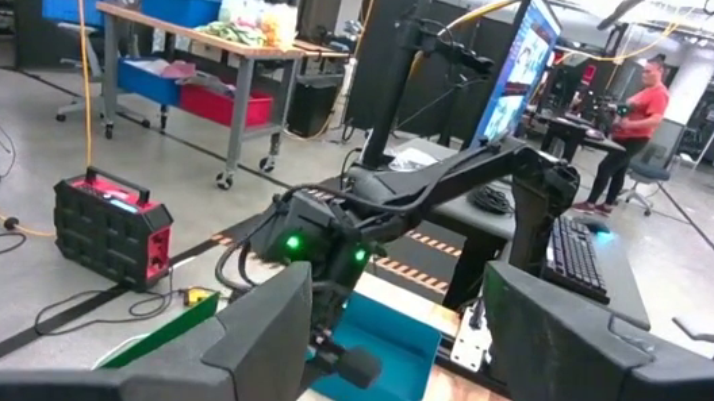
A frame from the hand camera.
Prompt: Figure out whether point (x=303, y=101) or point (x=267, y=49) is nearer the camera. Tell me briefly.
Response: Closer: point (x=267, y=49)

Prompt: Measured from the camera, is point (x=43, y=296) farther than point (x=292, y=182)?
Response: no

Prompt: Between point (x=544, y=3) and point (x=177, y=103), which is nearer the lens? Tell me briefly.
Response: Point (x=544, y=3) is closer.

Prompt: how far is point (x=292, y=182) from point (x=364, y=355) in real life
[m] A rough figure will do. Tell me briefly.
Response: That's roughly 3.2m.

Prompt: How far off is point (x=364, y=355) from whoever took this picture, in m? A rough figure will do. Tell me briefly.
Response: Point (x=364, y=355) sits about 0.5m away.

